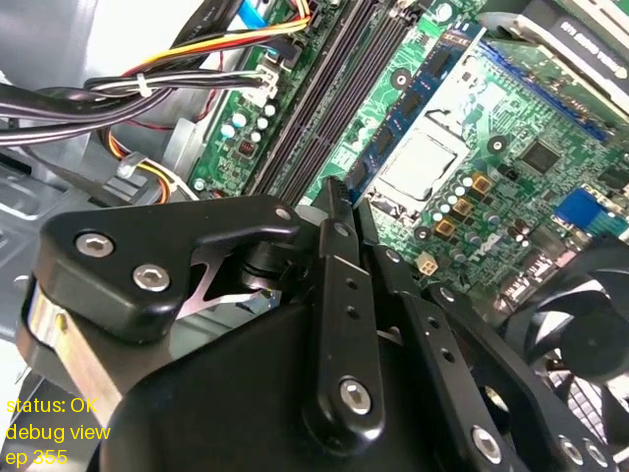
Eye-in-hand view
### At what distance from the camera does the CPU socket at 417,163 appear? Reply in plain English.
Close to 240 mm.

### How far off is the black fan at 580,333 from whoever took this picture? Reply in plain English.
Somewhere near 202 mm.

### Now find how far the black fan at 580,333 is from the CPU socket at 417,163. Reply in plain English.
Around 128 mm, point to point.

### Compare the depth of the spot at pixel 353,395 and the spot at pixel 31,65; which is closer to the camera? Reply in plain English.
Going with the spot at pixel 353,395.

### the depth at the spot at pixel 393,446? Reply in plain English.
Close to 68 mm.

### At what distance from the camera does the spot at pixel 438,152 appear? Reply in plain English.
Estimated at 237 mm.

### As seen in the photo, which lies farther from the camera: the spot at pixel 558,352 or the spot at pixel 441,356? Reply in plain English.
The spot at pixel 558,352 is further.

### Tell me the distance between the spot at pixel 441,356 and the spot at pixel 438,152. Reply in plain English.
About 177 mm, straight-line.

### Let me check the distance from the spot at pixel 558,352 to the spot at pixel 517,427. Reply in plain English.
It comes to 155 mm.

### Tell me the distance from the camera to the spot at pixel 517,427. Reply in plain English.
The camera is 90 mm from the spot at pixel 517,427.

